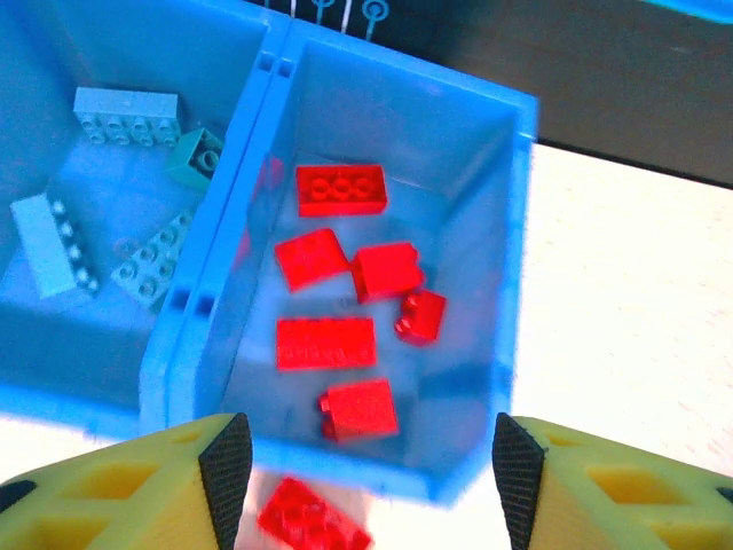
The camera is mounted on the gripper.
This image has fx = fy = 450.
- Quick check: is the bin at (x=449, y=134) more than 10 centimetres away from the fingertips on the gripper, as the crow flies?
- yep
- which way from the light blue brick at (x=120, y=117) is the gripper in the image, left or right?
- right
- To bring the red lego at (x=329, y=189) to the bin at (x=449, y=134), should the robot move it toward the left or the right side of the image?
- right
